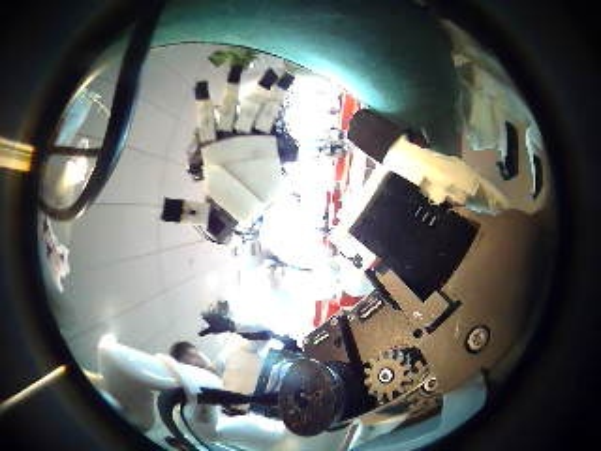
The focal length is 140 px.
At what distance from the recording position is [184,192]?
1.581m

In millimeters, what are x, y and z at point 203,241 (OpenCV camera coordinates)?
(-1499, 314, 2036)

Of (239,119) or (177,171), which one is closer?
(239,119)

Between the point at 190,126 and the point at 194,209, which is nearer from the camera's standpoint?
the point at 194,209

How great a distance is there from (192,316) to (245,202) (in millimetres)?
2665

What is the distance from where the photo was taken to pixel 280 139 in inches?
6.52

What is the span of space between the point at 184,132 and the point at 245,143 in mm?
2161

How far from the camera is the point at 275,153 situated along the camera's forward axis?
0.531 ft

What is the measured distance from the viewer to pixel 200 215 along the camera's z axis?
152 millimetres

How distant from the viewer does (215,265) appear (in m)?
2.319

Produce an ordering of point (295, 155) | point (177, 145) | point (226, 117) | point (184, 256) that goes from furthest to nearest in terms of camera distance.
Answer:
point (184, 256)
point (177, 145)
point (295, 155)
point (226, 117)

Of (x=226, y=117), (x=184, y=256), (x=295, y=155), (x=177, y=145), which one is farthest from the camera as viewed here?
(x=184, y=256)

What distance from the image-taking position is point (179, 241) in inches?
61.48

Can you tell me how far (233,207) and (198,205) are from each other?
4.6 centimetres

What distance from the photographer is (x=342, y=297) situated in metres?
1.672

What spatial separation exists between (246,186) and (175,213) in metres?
0.092

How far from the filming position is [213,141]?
0.463 feet

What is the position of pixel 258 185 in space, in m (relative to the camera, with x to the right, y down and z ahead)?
(-0.046, -0.045, 0.166)

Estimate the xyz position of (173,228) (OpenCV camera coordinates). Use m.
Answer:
(-1.582, 0.080, 1.465)

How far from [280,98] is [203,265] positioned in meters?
2.572

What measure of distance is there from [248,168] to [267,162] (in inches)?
0.93

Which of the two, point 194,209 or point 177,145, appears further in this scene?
point 177,145

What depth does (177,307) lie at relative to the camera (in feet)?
4.620
